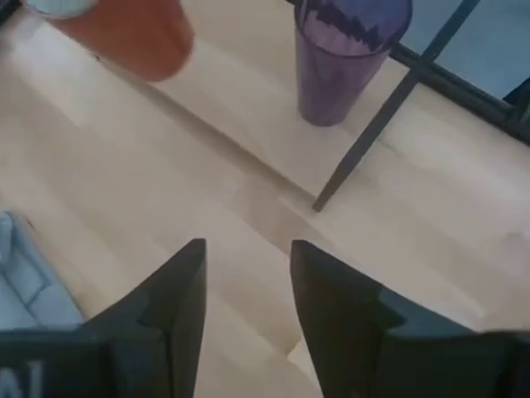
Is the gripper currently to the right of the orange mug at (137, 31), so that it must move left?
Yes.
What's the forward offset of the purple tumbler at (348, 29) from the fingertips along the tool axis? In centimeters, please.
~23.9 centimeters.
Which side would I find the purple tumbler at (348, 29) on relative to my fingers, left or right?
Right.
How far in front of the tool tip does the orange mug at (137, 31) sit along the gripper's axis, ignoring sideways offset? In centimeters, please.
~19.1 centimeters.
